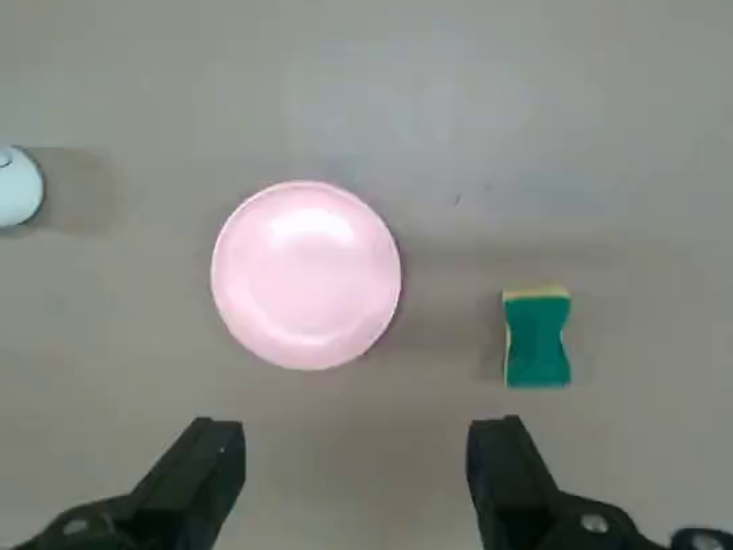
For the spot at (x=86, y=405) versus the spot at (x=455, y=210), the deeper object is the spot at (x=86, y=405).
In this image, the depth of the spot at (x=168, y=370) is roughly 61.2 cm.
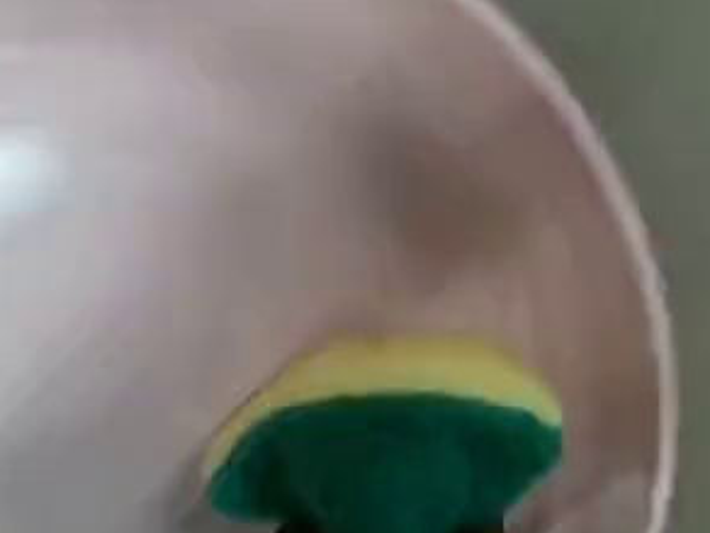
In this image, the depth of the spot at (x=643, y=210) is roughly 17.3 cm.
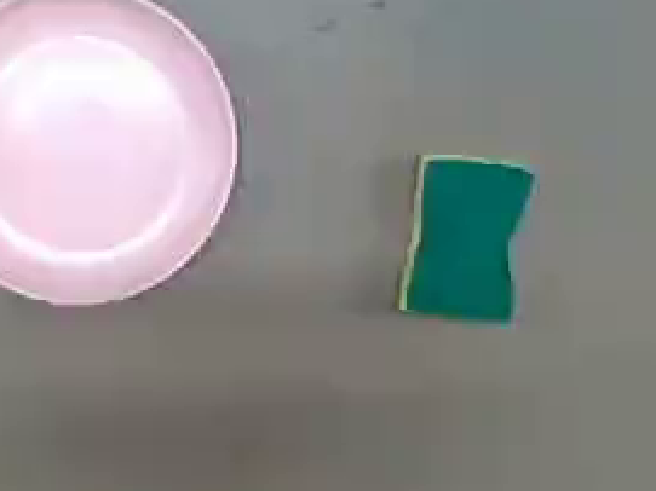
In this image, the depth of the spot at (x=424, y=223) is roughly 61.4 cm.
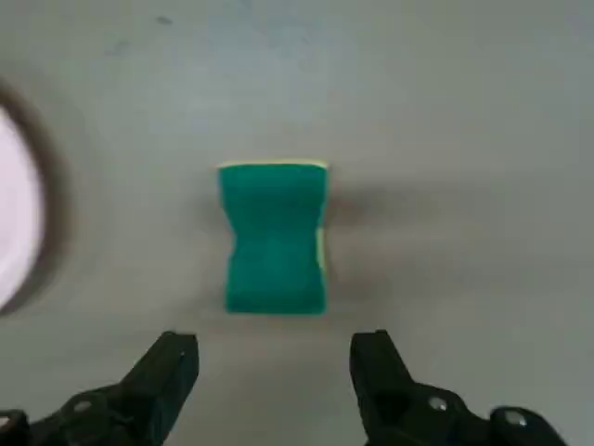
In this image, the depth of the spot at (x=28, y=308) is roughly 26.8 cm.
